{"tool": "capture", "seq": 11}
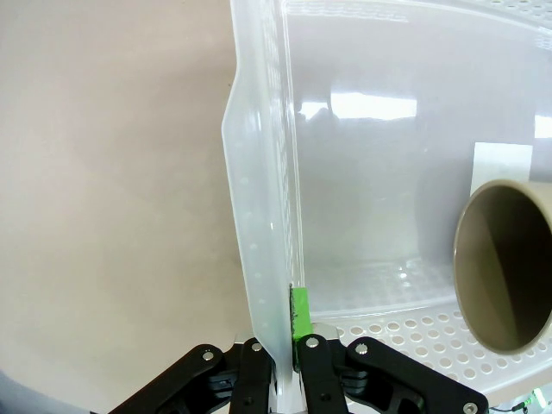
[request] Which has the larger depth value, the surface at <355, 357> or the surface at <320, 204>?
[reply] surface at <320, 204>
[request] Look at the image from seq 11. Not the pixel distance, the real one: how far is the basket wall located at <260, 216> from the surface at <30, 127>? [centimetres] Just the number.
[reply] 18.3
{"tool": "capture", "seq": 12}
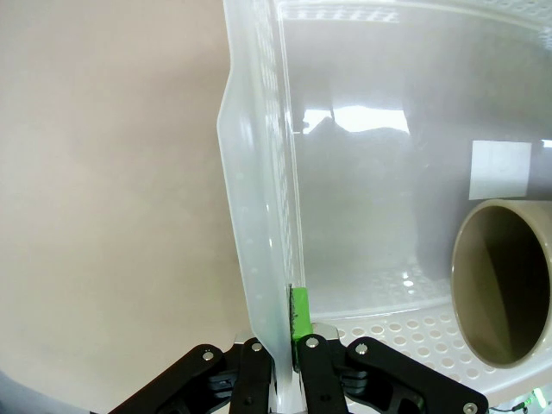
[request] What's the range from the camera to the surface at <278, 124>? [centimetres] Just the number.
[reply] 15.1
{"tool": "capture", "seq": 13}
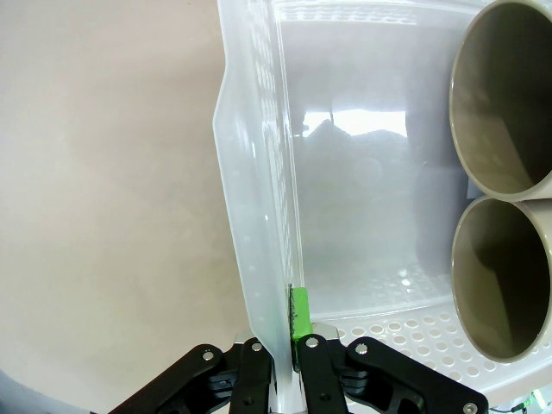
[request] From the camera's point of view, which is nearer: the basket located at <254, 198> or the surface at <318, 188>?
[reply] basket located at <254, 198>
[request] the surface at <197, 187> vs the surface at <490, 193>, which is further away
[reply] surface at <197, 187>
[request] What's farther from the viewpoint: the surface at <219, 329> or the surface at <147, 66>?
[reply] surface at <219, 329>
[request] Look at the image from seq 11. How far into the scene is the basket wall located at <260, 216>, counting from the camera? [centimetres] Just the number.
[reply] 8.4
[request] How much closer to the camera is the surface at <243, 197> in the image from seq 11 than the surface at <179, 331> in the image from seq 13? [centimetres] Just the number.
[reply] 12.2
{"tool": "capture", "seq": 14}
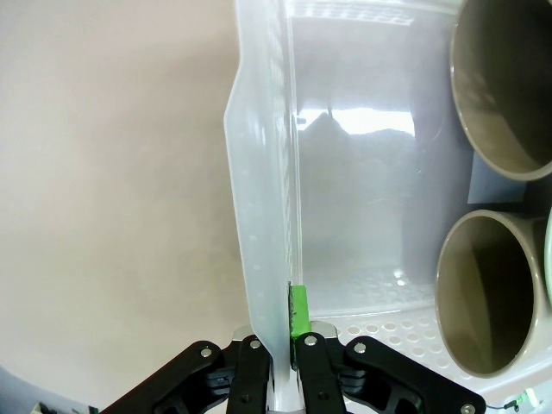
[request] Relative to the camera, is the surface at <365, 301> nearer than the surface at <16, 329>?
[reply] Yes
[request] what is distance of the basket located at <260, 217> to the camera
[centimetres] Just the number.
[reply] 8.7
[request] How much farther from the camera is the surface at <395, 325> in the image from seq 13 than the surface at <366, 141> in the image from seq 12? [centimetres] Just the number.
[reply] 2.6
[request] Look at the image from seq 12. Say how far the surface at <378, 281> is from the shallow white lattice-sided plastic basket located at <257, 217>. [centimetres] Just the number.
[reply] 12.8
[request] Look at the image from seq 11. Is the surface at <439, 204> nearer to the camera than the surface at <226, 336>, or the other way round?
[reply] surface at <439, 204>
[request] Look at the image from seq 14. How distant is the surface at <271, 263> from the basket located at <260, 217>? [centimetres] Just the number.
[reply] 1.5
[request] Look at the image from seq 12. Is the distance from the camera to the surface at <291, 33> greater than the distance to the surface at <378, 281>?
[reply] No
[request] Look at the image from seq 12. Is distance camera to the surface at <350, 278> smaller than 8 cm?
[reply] No
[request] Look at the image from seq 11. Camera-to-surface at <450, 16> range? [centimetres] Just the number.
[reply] 12.7
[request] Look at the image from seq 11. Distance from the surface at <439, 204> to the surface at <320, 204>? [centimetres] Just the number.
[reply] 7.3
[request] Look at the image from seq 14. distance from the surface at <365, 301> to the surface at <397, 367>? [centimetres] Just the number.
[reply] 11.4
